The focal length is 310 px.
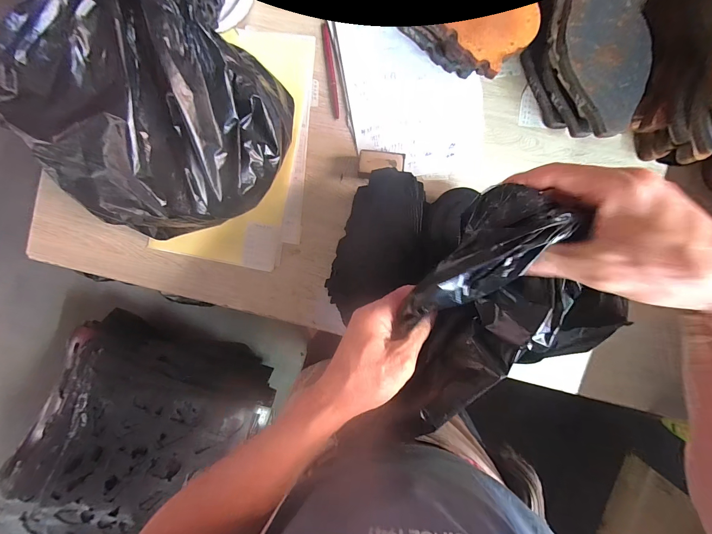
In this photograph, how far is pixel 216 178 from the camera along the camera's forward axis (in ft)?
1.153

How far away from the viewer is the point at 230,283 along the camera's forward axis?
48.9cm

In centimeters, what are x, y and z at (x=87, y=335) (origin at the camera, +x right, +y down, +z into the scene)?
(-86.7, 22.2, 100.5)

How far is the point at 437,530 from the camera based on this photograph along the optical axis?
23.1 cm

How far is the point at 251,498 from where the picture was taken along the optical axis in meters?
0.244

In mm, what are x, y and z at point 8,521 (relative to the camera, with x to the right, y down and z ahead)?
(-1033, 759, 927)

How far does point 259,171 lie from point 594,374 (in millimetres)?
558

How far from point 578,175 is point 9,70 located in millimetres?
514

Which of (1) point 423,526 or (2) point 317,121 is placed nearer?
(1) point 423,526

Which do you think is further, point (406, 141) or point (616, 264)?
point (406, 141)

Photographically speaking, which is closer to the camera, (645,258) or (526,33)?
(645,258)

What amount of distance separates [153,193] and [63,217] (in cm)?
27.1

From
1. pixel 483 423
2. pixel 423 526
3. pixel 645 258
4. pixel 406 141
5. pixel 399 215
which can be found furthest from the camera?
pixel 483 423

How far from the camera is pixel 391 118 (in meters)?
0.480

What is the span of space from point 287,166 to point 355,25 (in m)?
0.234

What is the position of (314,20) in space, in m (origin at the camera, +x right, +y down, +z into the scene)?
(-0.064, -0.381, 0.480)

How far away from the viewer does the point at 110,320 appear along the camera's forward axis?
1057 mm

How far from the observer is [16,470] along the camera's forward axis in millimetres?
909

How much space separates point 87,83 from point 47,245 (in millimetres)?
318

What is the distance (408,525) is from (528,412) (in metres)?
1.044

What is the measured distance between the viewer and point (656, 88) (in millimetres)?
425

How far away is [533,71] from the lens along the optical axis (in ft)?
1.525

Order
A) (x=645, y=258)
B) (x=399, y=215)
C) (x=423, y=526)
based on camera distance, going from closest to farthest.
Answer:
(x=645, y=258)
(x=423, y=526)
(x=399, y=215)
